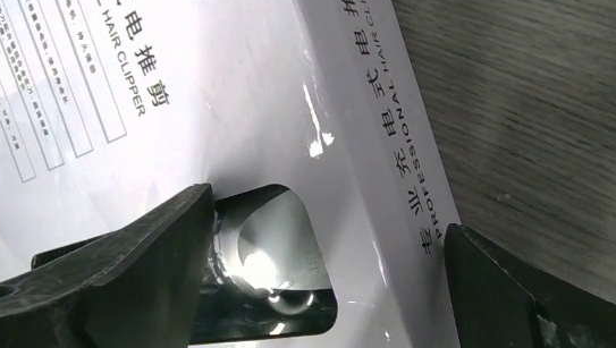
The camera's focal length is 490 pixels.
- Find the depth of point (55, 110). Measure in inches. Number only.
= 8.3
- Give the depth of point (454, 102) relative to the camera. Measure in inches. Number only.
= 6.6
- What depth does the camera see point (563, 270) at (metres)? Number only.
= 0.160
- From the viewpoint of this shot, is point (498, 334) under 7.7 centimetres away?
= No
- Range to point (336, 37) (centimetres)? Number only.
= 13.6
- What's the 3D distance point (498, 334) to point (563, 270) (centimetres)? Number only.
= 7.9
